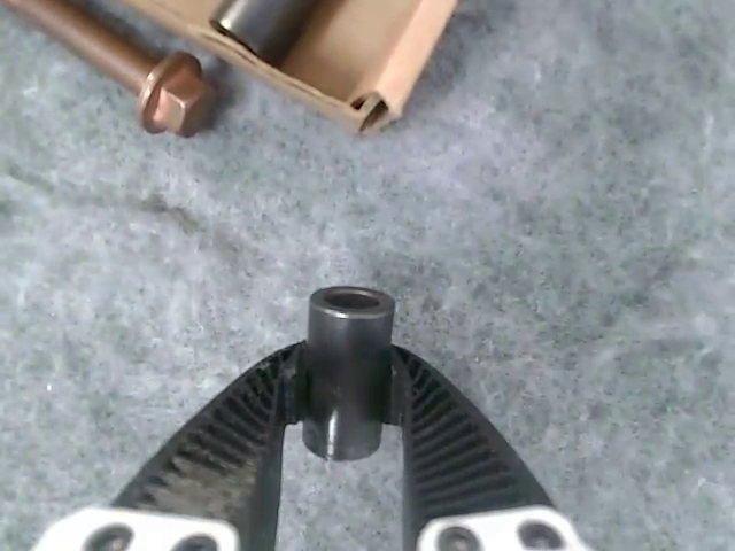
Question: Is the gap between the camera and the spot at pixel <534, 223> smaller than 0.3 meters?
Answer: Yes.

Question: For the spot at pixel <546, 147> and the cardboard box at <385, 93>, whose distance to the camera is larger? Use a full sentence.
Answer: Of the spot at pixel <546, 147> and the cardboard box at <385, 93>, the more remote from the camera is the spot at pixel <546, 147>.

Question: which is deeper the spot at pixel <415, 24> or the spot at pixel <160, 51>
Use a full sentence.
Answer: Out of the spot at pixel <415, 24> and the spot at pixel <160, 51>, the one further from the camera is the spot at pixel <160, 51>.

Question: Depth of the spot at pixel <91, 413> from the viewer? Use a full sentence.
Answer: The camera sees the spot at pixel <91, 413> at a depth of 0.134 meters.

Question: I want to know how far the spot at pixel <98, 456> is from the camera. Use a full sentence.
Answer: The spot at pixel <98, 456> is at a depth of 0.135 meters.

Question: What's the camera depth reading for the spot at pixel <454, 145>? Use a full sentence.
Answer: The spot at pixel <454, 145> lies at roughly 0.137 meters from the camera.

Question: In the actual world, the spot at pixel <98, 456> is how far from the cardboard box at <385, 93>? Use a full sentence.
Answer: The estimated distance from the cardboard box at <385, 93> to the spot at pixel <98, 456> is 0.116 meters.

